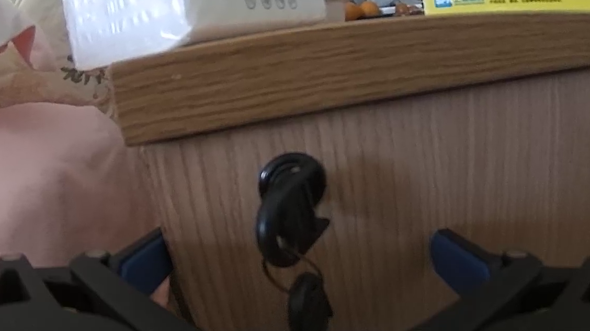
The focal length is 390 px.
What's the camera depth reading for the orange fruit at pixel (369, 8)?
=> 45.7 cm
